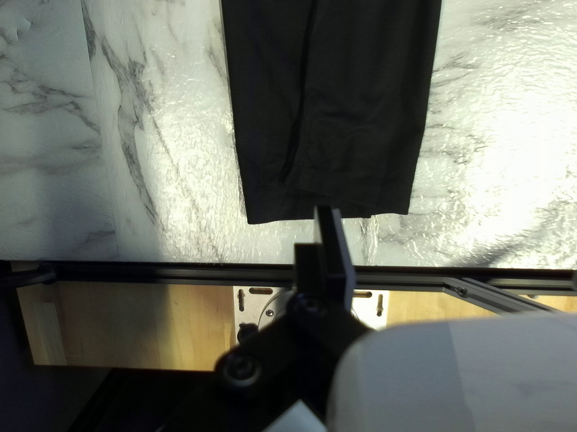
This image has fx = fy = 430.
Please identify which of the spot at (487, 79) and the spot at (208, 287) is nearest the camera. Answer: The spot at (487, 79).
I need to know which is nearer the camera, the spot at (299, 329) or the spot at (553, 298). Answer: The spot at (299, 329).
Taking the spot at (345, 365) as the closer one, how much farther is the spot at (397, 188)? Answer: About 392mm.
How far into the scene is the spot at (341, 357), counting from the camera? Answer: About 86mm.
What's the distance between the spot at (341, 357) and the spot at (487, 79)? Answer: About 433mm.
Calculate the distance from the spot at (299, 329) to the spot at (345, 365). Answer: About 24mm.
